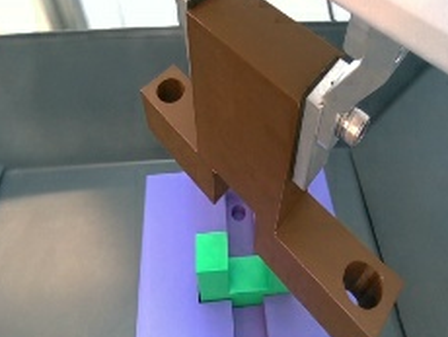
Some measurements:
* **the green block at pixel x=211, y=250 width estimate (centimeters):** 3
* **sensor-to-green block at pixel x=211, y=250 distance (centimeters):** 29
